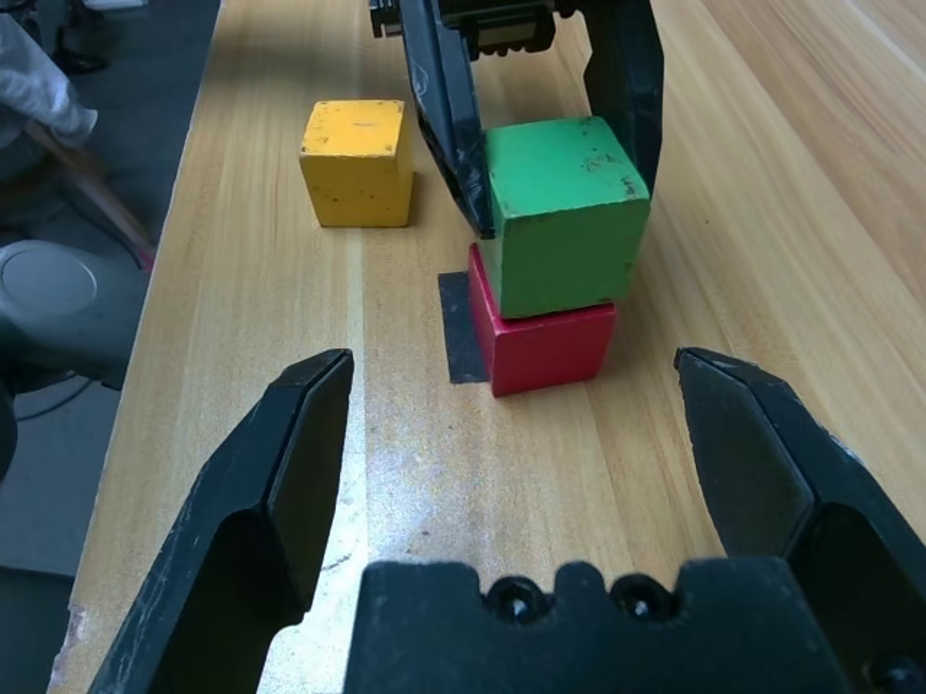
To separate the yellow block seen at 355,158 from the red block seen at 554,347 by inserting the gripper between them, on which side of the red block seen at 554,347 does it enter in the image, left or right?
Left
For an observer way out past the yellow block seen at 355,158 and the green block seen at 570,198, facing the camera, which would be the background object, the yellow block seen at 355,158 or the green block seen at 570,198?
The green block
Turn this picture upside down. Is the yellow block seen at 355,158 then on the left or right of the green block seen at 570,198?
Right
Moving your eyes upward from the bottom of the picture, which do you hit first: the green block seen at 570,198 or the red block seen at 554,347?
The red block
